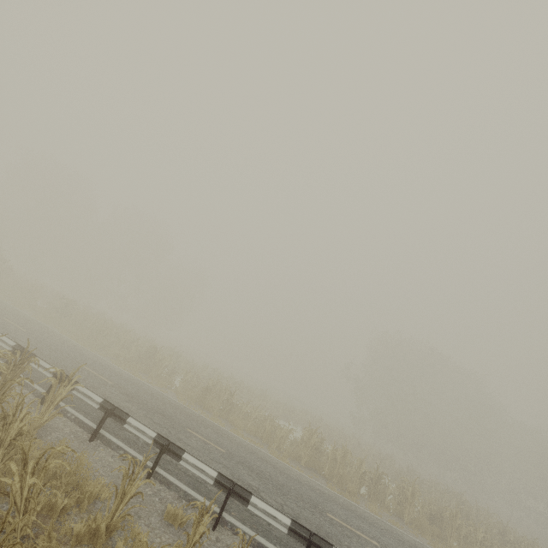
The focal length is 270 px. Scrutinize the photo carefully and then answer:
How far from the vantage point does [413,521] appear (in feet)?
44.3

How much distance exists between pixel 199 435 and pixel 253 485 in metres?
3.12

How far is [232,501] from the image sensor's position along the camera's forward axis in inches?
293

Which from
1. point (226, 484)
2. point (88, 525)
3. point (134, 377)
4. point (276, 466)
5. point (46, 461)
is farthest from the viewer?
point (134, 377)

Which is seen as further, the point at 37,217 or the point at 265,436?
the point at 37,217

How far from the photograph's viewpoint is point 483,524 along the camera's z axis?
18.4m

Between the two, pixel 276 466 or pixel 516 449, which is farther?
pixel 516 449

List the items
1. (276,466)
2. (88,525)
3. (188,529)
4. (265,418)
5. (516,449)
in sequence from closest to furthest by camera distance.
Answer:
1. (88,525)
2. (188,529)
3. (276,466)
4. (265,418)
5. (516,449)

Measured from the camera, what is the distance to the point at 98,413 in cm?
877

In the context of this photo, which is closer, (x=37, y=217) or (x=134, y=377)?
(x=134, y=377)

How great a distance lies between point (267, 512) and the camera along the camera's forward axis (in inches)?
253

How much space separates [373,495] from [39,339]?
62.2 ft

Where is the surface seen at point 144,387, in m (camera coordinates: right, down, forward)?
(-6.71, 5.86, 14.16)

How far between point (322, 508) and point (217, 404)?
8.83 metres

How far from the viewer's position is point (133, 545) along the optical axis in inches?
190
